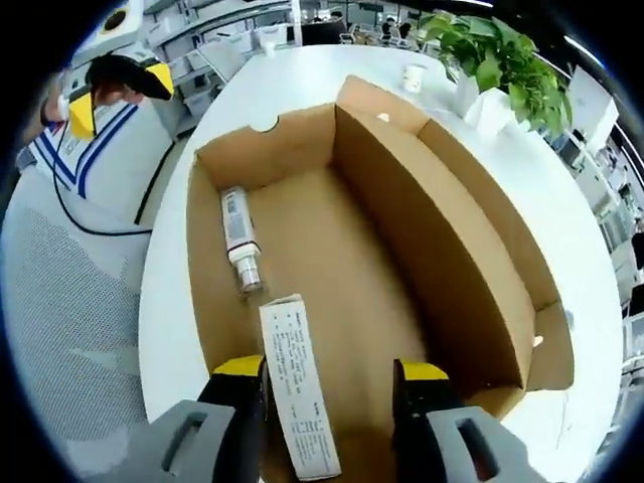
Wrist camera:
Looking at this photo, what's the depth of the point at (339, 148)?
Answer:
21.7 cm
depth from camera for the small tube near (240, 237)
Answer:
17.9 cm
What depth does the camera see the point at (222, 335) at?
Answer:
11.4 cm
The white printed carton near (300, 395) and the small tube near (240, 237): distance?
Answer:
14.1 cm
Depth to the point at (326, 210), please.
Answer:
22.3 cm
